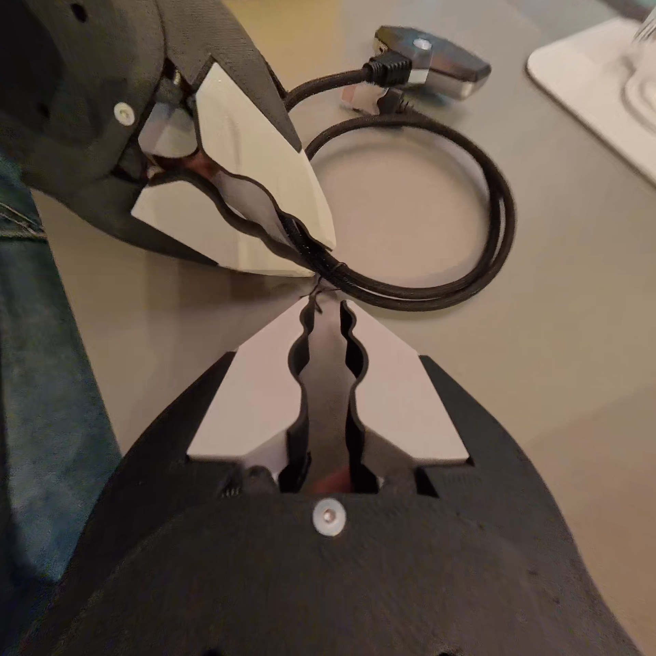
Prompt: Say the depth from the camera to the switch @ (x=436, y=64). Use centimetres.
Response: around 20.0 centimetres

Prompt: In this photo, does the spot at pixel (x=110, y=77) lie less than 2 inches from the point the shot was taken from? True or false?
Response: false

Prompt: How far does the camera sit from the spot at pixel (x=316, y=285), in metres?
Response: around 0.171 metres

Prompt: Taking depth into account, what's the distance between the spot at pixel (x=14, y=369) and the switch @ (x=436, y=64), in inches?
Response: around 13.6 inches

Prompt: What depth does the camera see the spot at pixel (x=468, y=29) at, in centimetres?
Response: around 26.9 centimetres

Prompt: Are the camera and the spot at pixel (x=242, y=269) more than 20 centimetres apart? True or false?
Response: false

